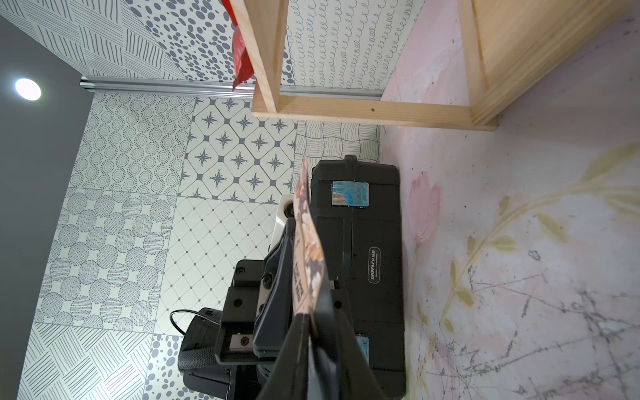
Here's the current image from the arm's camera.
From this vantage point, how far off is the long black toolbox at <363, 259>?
41.2 cm
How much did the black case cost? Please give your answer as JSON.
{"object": "black case", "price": null, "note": "The photo doesn't show what it cost, so I can't tell."}
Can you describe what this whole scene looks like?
The view is turned sideways, showing a pale pink surface with a leafy floral pattern, a black hard case and part of a light wooden frame. Behind them is a surface covered in grey and white tiles with many different patterns, and a round light glows at the left. Black gripper parts reach in from the bottom, with a thin, patterned piece of something between them.
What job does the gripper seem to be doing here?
It seems to be holding or moving a thin, patterned item near the black case, though the exact task isn't clear.
